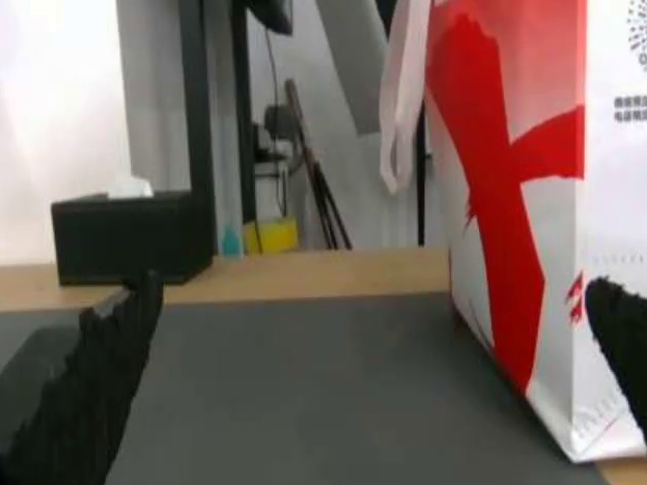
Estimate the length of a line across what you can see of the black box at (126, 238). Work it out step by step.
Real size: about 22.6 cm
Edges: (55, 240), (213, 237)
Size in pixels = sqrt((213 - 55)^2 + (240 - 237)^2) = 158 px
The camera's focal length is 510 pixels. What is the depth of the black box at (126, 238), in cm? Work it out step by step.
Depth = focal length * real size / size in pixels = 510 * 22.6 / 158 = 72.9 cm
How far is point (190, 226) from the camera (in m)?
0.74
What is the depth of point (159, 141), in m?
0.98
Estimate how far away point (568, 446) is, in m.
0.30
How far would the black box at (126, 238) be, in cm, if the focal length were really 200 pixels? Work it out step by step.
Depth = focal length * real size / size in pixels = 200 * 22.6 / 158 = 28.6 cm
